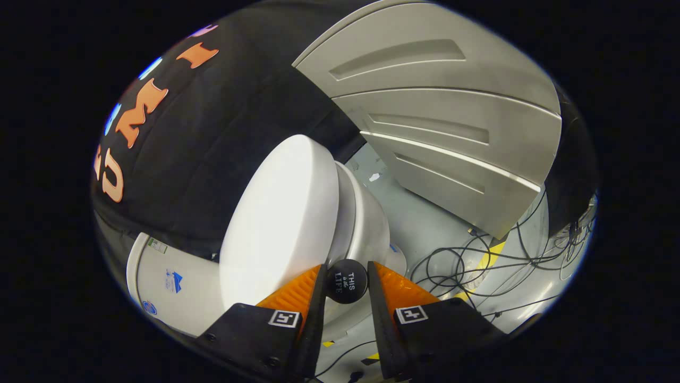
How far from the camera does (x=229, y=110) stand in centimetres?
52.0

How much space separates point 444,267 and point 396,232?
0.657ft

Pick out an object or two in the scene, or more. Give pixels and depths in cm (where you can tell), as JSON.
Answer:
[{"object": "small round black knob", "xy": [346, 281]}, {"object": "grey floor", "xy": [419, 218], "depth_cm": 49.2}, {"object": "white toilet lid", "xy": [282, 223]}, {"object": "grey panelled door", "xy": [441, 117]}, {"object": "white cistern", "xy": [170, 282]}, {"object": "white toilet bowl", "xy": [366, 223]}]

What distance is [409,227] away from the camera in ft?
1.629

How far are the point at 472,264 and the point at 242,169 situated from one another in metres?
0.973

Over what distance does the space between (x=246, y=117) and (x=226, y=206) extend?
54.0 cm

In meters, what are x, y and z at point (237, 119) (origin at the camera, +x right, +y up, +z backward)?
(-0.462, 0.390, -0.569)

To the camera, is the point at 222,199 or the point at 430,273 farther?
the point at 222,199

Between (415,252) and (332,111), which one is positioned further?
(332,111)

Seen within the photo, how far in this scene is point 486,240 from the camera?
1.066 feet

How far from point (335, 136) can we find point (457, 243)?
79.1 centimetres

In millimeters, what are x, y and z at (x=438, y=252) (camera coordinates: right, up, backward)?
(248, -166, -398)

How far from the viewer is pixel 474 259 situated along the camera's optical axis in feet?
1.053

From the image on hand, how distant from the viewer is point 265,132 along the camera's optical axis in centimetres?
67.7

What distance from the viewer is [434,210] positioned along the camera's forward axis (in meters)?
0.477

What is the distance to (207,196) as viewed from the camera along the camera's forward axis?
0.695 meters

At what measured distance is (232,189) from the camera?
2.487 ft

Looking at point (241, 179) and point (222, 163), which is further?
point (241, 179)
